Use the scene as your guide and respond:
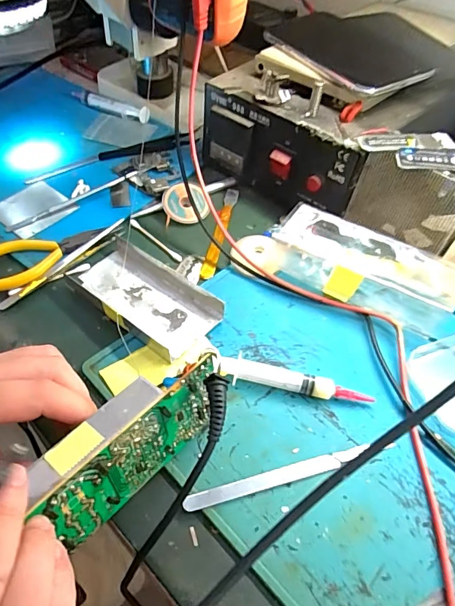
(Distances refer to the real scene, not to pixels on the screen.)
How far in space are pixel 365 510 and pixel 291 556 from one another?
52 mm

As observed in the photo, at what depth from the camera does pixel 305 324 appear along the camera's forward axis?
13.45 inches

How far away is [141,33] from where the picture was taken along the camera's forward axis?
442 millimetres

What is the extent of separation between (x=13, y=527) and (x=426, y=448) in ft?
0.796

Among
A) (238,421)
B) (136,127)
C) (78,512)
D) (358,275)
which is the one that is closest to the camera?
(78,512)

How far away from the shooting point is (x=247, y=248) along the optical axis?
0.376 metres

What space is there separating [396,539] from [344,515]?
0.029 meters

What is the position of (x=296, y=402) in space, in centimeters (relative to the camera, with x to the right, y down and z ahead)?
(4.2, 7.0, 29.7)

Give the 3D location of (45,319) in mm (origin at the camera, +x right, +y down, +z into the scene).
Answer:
(-149, 16, 328)

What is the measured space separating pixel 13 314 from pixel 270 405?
213mm

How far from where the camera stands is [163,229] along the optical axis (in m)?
0.409

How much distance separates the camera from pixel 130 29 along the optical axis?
1.426ft

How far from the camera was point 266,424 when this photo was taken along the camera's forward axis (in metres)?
0.285

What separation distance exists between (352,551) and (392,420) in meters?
0.090

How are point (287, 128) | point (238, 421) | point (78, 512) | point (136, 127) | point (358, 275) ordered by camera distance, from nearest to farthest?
point (78, 512)
point (238, 421)
point (358, 275)
point (287, 128)
point (136, 127)

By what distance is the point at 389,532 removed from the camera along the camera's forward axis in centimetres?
24.9

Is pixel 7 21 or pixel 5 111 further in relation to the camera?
pixel 5 111

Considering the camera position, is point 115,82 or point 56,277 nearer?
point 56,277

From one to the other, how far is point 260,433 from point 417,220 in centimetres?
20.8

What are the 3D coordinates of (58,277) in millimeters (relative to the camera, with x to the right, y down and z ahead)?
(-149, -19, 355)

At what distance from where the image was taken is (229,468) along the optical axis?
0.858 feet

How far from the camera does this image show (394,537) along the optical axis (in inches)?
9.72

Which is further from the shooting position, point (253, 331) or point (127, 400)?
point (253, 331)
